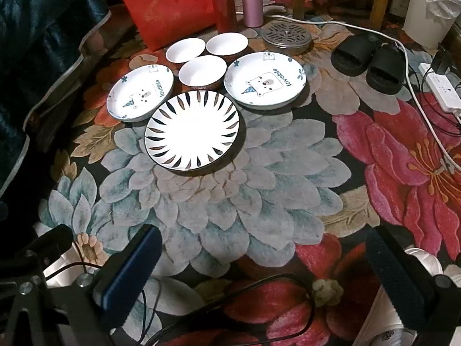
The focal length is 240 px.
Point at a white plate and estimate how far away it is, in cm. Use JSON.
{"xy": [194, 127], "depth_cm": 49.2}
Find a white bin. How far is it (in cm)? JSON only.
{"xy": [437, 2], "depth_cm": 48.9}
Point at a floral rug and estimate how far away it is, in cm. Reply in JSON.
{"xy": [338, 164], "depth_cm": 44.7}
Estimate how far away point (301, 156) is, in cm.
45.9
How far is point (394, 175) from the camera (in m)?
0.432
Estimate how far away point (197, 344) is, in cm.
29.4
